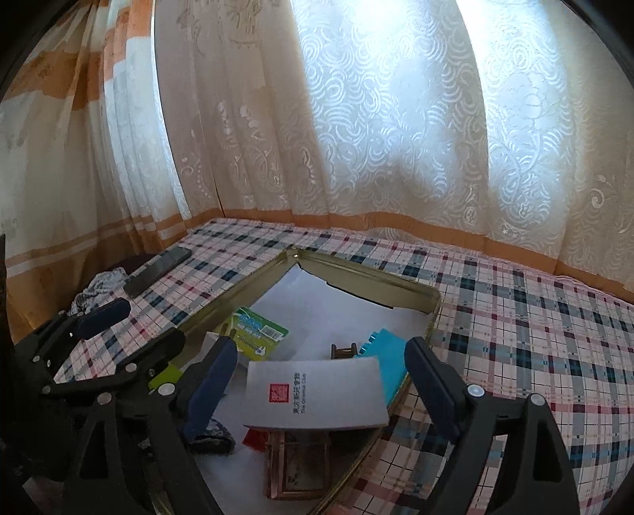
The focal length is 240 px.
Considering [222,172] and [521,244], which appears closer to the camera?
[521,244]

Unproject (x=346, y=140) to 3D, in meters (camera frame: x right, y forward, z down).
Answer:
(0.042, 0.344, -0.210)

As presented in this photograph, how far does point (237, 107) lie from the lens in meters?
0.39

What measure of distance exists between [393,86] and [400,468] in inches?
17.96

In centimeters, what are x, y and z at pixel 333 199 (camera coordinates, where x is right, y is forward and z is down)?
(2.4, 42.2, -13.1)

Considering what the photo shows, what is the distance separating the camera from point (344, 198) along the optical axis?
1.352ft

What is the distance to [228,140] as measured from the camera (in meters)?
0.45

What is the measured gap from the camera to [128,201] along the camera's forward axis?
30.07 inches

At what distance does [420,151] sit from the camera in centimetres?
31.3

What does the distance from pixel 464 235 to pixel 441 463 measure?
33.2 centimetres

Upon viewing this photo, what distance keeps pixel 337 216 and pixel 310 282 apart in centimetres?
18.1

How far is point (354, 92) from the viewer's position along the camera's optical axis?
29.6 centimetres

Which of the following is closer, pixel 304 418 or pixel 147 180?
pixel 304 418

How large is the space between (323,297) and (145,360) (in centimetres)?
21.8

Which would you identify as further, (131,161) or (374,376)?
(131,161)

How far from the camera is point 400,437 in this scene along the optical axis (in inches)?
6.07

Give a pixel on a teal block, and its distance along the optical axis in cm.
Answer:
[386,357], 16.8 cm

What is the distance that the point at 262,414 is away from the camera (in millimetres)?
111
